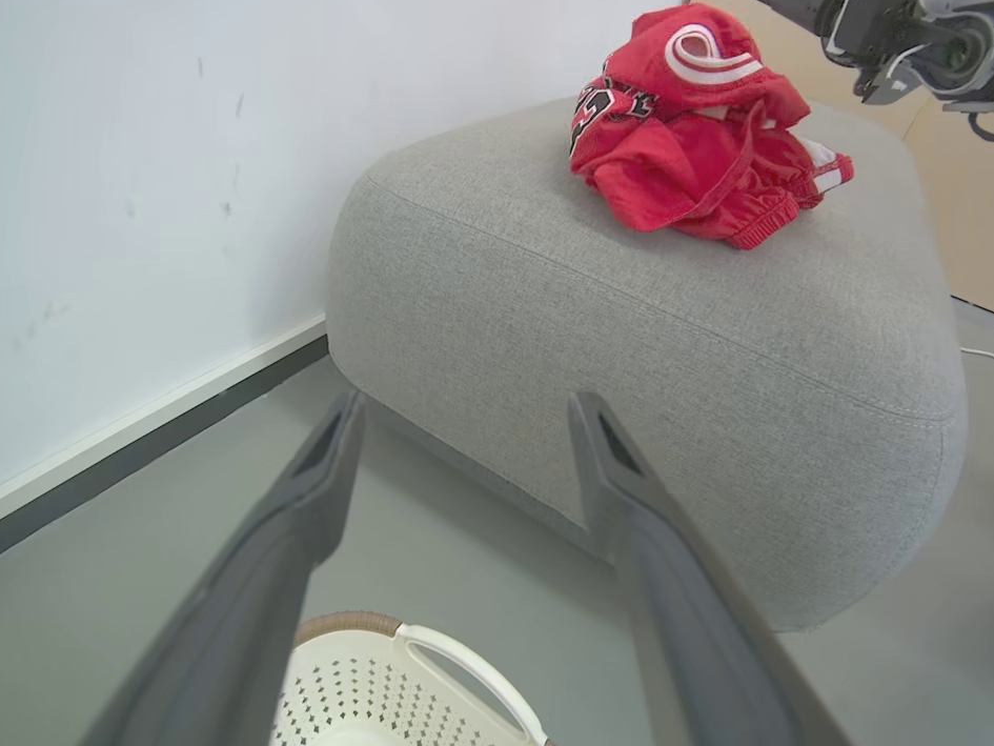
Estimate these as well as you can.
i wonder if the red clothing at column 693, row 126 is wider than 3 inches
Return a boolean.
true

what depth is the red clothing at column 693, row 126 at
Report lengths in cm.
37

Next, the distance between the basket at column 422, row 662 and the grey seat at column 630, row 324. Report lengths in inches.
11

